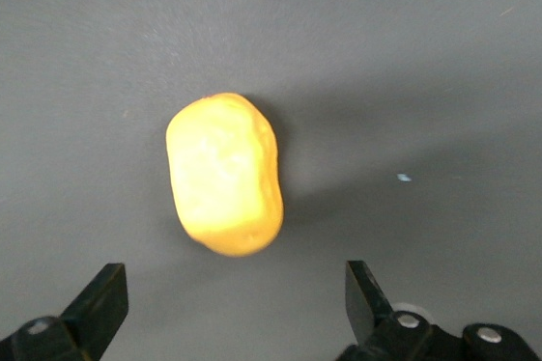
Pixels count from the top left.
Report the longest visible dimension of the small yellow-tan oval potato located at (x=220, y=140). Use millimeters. I'd put the small yellow-tan oval potato located at (x=220, y=140) at 89 millimeters.
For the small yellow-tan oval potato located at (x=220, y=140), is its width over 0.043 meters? Yes
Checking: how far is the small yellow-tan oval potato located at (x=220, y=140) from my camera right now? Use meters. About 0.191 meters from the camera.
